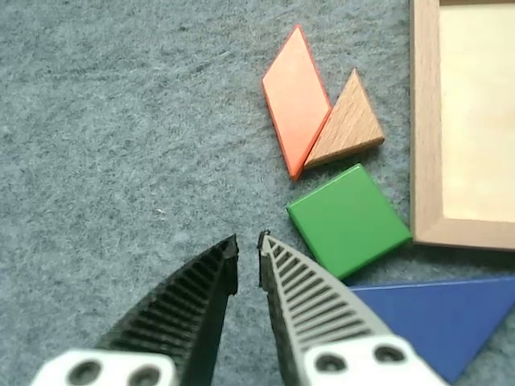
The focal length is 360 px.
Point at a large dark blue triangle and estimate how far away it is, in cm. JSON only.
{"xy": [447, 319], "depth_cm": 12.5}
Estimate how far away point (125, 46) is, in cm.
19.6
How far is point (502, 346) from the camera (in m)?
0.13
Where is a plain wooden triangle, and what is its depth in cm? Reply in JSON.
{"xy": [351, 130], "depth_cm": 14.9}
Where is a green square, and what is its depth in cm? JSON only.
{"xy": [349, 225], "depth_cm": 14.0}
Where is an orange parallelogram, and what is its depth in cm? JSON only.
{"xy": [295, 96], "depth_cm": 15.8}
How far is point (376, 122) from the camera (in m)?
0.15
